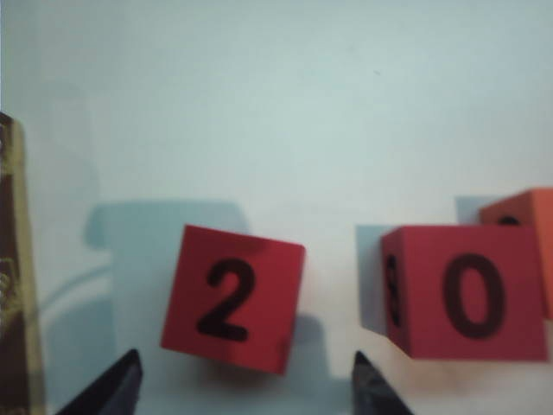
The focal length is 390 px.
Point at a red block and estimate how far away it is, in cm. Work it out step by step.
Location: (231, 313)
Edge pixels: (222, 360), (248, 236)
Size in pixels = √((248 - 222)² + (360 - 236)²) = 127 px
Physical size ≈ 5.0 cm
Depth = focal length · physical size / size in pixels = 390 · 5.0 / 127 = 15.4 cm
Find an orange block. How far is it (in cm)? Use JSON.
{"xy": [529, 207], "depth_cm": 15.8}
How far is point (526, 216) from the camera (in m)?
0.159
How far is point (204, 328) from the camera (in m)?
0.157
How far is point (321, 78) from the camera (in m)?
0.225
